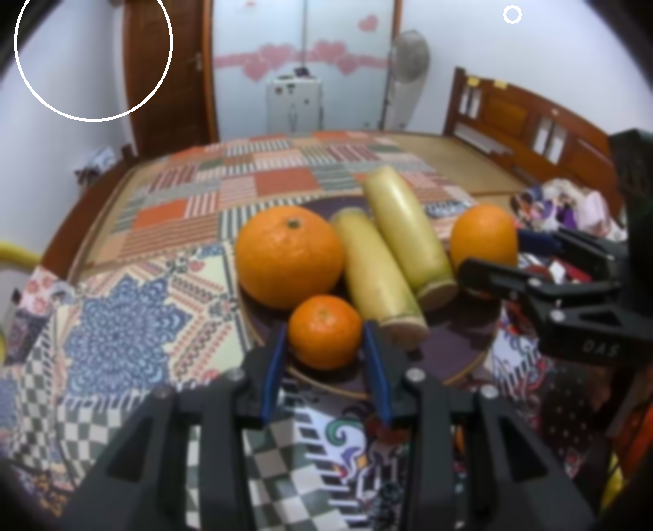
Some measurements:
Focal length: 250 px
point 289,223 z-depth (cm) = 13.7
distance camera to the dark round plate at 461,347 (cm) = 13.2
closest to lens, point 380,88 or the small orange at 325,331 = small orange at 325,331
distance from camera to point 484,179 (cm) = 90.3
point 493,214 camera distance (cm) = 12.9
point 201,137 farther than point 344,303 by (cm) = 193.2
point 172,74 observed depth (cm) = 149.3
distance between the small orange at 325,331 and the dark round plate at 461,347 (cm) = 8.8
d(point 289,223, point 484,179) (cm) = 110.1
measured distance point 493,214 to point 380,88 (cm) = 223.2
